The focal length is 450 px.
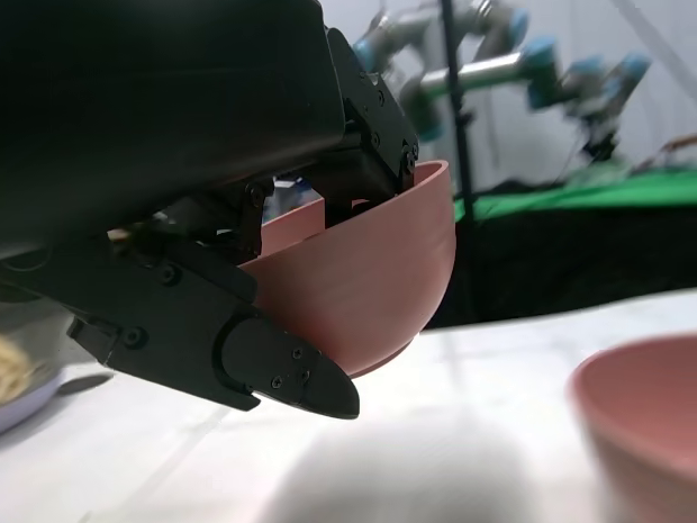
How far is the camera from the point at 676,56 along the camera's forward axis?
161.1 cm

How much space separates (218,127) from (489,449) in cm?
22.4

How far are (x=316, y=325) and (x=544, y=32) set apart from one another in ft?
6.720

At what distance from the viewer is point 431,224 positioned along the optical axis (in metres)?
0.137

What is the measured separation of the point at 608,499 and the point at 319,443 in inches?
5.95

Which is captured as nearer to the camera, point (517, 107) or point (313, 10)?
point (313, 10)

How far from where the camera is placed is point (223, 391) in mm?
102

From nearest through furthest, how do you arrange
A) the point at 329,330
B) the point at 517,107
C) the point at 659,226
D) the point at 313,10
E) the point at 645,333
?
the point at 313,10 < the point at 329,330 < the point at 645,333 < the point at 659,226 < the point at 517,107

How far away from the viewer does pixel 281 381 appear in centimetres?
11.4

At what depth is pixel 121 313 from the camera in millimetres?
82

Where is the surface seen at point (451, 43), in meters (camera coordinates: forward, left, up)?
(0.998, -0.232, 0.494)

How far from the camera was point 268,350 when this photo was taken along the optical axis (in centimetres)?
10.9

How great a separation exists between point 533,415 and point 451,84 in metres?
0.895

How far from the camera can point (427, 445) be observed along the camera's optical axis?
0.246 metres

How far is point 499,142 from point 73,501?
177.5cm

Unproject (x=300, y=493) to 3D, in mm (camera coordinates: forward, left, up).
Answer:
(219, 24, -114)

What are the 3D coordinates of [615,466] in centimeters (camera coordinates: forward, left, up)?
(13.1, -8.0, -6.1)

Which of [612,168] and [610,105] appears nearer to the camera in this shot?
[612,168]

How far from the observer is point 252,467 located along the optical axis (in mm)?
249

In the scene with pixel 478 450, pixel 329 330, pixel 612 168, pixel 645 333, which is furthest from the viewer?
pixel 612 168

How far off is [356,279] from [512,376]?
0.239m

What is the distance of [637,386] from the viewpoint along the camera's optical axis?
7.39 inches

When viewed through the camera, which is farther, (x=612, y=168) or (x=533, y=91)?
(x=533, y=91)
